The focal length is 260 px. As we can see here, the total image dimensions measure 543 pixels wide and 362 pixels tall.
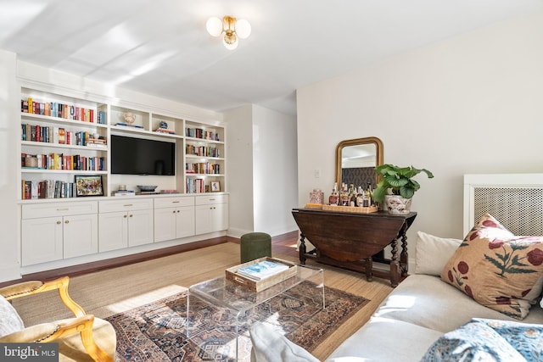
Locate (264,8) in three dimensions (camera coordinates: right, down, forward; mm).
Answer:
(-58, -1390, 2068)

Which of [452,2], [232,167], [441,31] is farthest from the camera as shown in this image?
[232,167]

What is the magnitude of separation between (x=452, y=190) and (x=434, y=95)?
3.26 ft

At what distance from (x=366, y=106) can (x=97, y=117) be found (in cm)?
358

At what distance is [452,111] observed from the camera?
8.41 ft

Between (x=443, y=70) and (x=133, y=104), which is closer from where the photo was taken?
(x=443, y=70)

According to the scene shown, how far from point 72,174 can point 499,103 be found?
4.89 meters

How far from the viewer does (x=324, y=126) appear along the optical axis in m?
3.52

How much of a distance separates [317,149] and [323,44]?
136 cm

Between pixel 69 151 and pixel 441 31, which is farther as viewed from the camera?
pixel 69 151

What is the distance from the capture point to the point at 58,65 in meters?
3.04

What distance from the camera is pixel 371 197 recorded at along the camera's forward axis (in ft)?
9.62

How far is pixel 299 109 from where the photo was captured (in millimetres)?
3795

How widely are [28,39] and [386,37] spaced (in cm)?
348

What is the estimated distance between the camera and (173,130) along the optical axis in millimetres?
4395

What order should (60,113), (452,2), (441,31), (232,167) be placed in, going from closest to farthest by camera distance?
(452,2) < (441,31) < (60,113) < (232,167)

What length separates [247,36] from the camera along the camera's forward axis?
2.33 meters

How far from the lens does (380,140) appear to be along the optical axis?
3041 millimetres

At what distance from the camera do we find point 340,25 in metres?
2.32

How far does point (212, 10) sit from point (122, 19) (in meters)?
0.78

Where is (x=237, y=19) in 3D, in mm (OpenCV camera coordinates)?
(-294, -1380, 2205)

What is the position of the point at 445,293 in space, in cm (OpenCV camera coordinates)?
(87, 57, 129)

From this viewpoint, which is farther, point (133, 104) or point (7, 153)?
point (133, 104)
